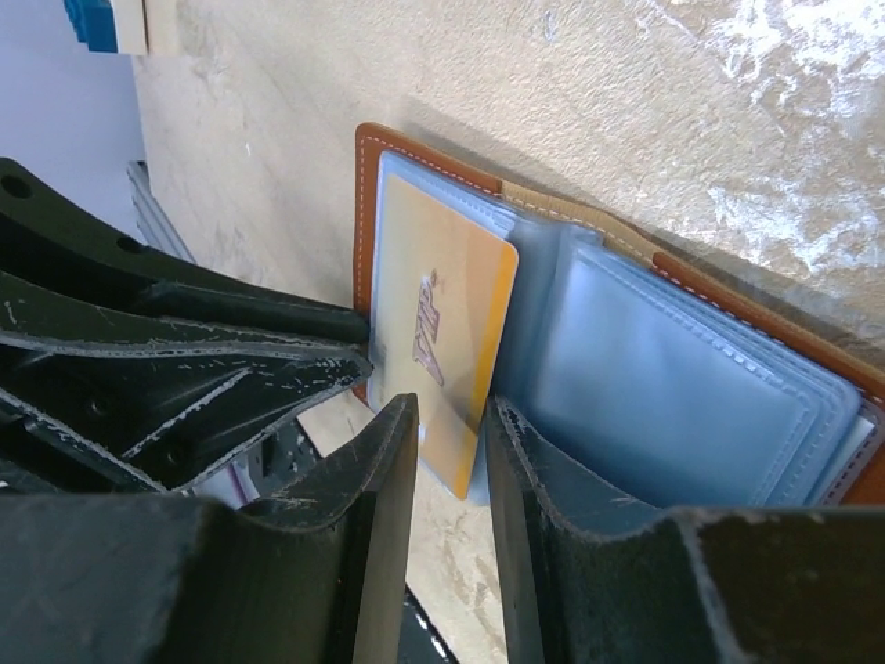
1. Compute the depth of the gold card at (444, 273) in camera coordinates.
Approximately 14.1 centimetres
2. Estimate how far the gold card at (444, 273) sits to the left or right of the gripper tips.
Left: 0.1 centimetres
